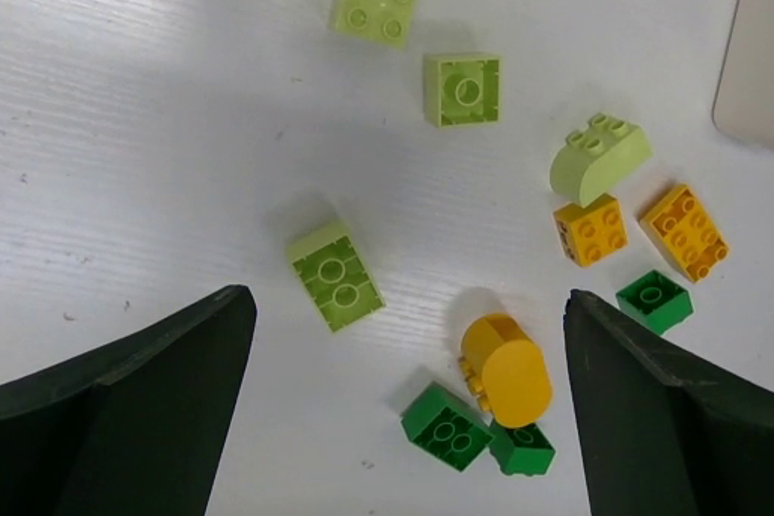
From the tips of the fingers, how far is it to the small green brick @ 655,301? 25.9 cm
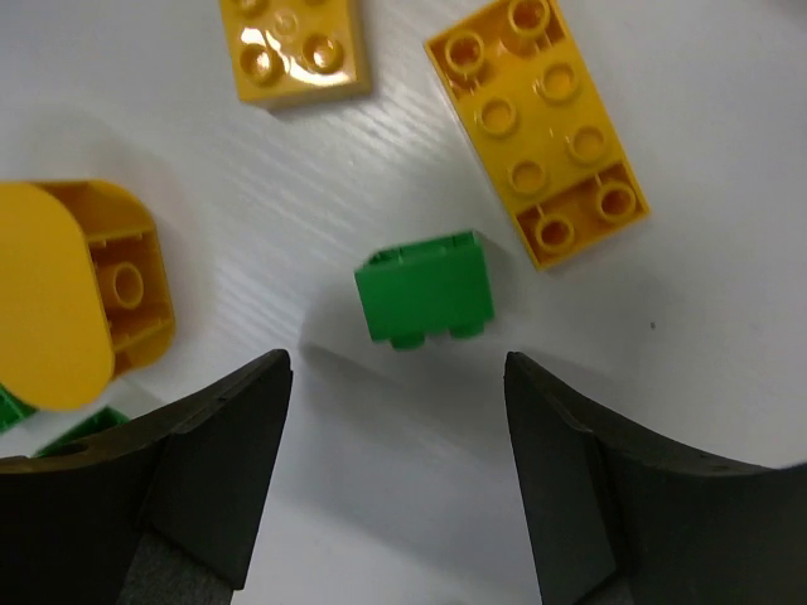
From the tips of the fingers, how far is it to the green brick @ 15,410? 11.6 cm
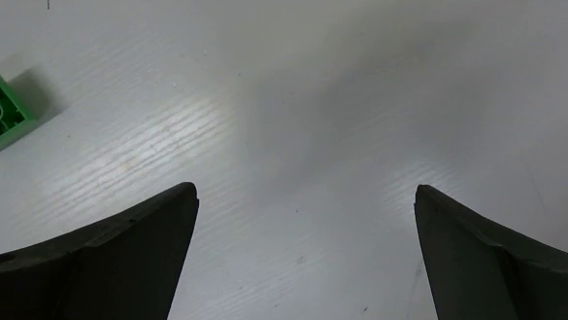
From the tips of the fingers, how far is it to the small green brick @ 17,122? 19.1 cm
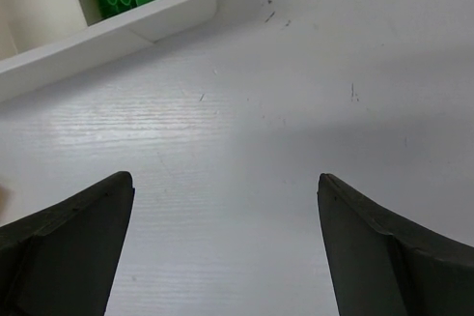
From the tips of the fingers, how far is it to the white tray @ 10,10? 26.0 cm
